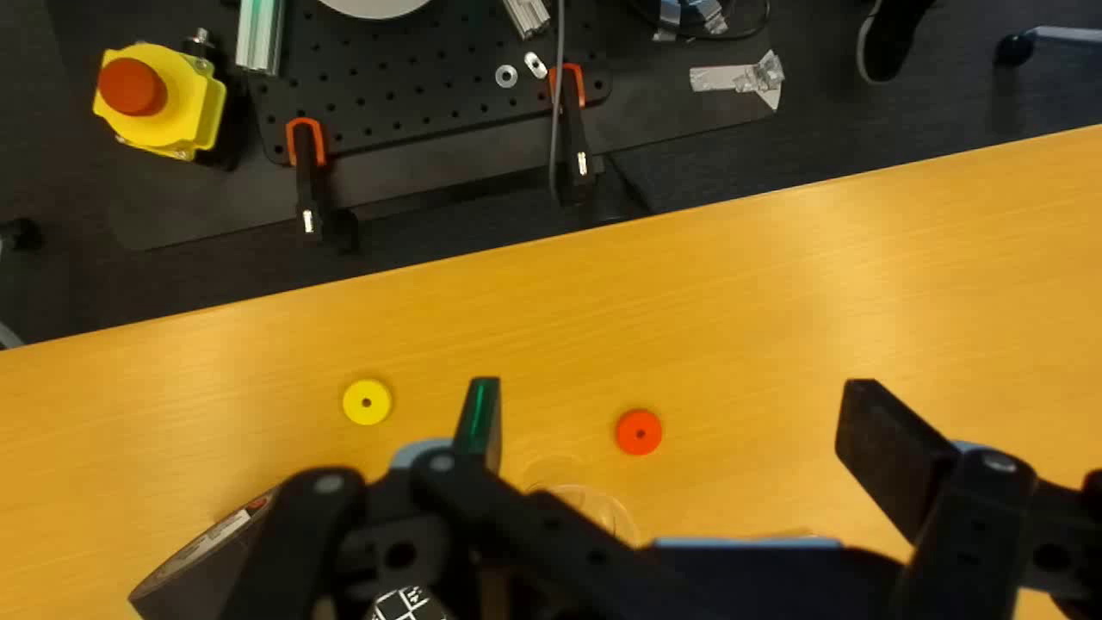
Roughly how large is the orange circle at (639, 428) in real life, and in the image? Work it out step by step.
Actual size ≈ 3.7 cm
Opposite edges: (639, 409), (639, 455)
Size in pixels = 455 - 409 = 46 px
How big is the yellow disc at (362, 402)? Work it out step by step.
Actual size ≈ 3.8 cm
Opposite edges: (343, 402), (391, 402)
Size in pixels = 391 - 343 = 48 px
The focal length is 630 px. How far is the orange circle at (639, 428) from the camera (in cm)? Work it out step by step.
Distance = focal length * actual size / size in pixels = 630 * 3.7 / 46 = 50.7 cm
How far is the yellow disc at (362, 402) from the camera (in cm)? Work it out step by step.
Distance = focal length * actual size / size in pixels = 630 * 3.8 / 48 = 49.9 cm
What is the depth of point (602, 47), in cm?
57.5
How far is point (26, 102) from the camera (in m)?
1.217
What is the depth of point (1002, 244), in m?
0.521
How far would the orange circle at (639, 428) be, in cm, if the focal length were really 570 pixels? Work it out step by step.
Distance = focal length * actual size / size in pixels = 570 * 3.7 / 46 = 45.8 cm
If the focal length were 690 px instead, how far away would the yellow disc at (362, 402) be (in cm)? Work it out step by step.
Distance = focal length * actual size / size in pixels = 690 * 3.8 / 48 = 54.6 cm
